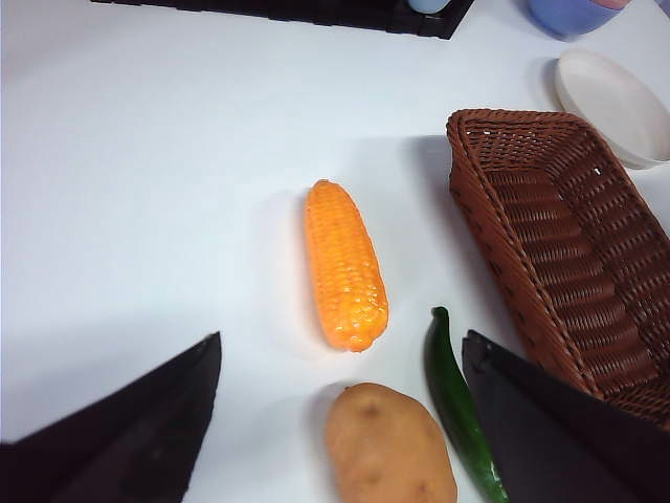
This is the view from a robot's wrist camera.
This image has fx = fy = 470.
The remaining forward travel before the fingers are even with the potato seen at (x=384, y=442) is eight centimetres.
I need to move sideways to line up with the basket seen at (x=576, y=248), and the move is twenty-one centimetres right.
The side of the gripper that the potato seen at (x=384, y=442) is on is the right.
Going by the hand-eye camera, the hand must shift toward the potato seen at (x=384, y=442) down.
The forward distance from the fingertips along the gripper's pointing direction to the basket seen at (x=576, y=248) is thirty centimetres.
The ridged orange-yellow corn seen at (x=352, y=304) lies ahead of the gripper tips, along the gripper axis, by sixteen centimetres.
